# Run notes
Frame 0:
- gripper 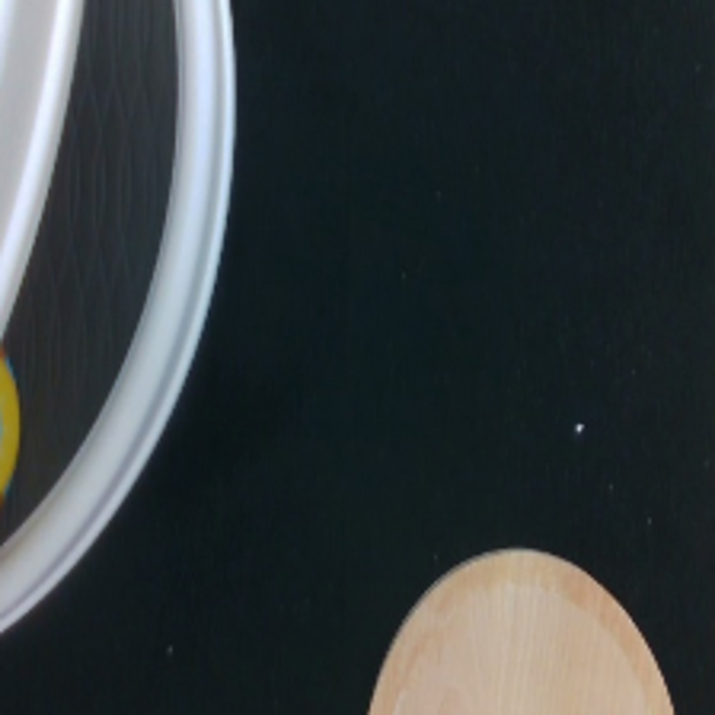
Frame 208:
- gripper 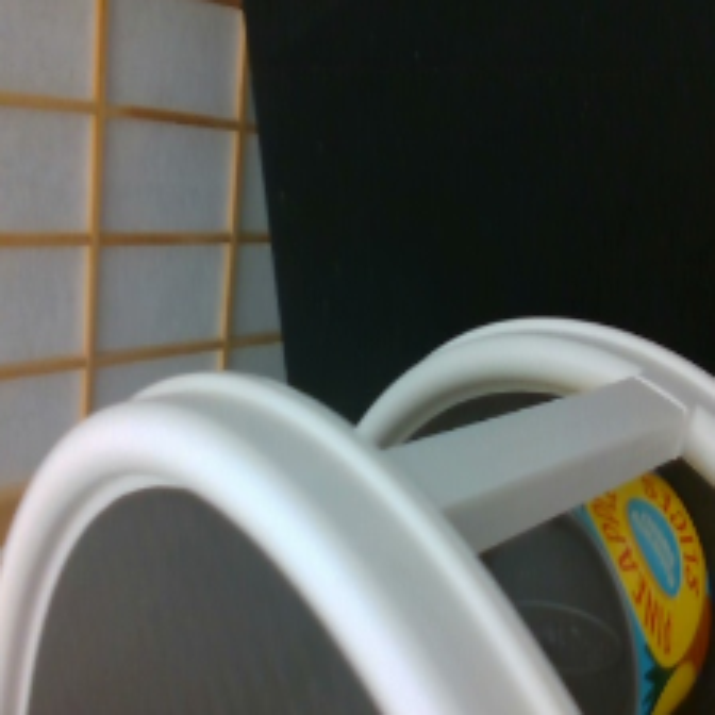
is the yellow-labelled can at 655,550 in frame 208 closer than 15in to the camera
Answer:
Yes
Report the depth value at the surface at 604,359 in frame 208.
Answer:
10.8in
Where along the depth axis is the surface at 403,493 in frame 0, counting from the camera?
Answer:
12.0in
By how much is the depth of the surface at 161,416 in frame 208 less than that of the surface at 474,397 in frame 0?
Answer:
4.3in
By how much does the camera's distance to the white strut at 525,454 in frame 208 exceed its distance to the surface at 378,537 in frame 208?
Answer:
2.0in
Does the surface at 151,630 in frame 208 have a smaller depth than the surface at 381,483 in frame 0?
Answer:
Yes
